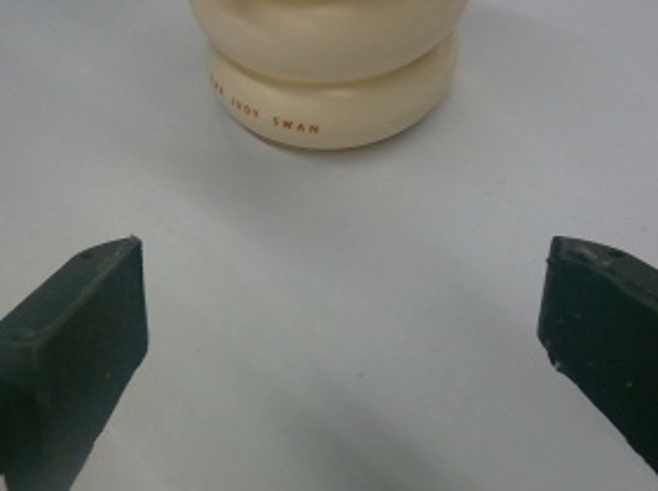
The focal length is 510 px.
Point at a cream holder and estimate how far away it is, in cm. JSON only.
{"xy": [333, 64], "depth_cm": 15.9}
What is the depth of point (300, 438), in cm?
14.1
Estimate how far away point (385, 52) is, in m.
0.158
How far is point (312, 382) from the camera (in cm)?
15.0
